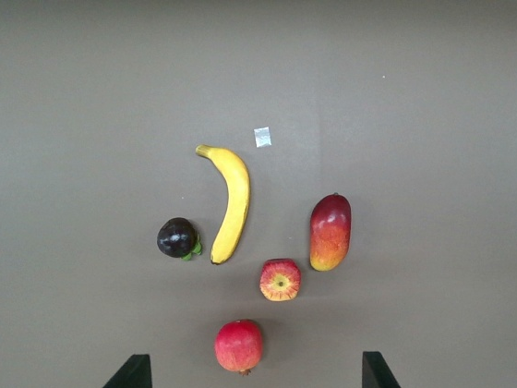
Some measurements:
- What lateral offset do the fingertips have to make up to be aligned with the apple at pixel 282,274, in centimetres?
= 1.0 to the right
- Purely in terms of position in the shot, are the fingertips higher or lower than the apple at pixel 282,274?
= Lower.
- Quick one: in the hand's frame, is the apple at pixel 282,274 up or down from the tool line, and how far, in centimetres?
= 4.5 down
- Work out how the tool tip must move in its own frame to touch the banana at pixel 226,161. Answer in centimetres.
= 7.6 to the left; 12.7 up; 40.2 forward
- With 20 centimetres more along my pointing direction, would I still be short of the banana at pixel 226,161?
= Yes.
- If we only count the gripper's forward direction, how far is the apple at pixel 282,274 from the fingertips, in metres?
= 0.374
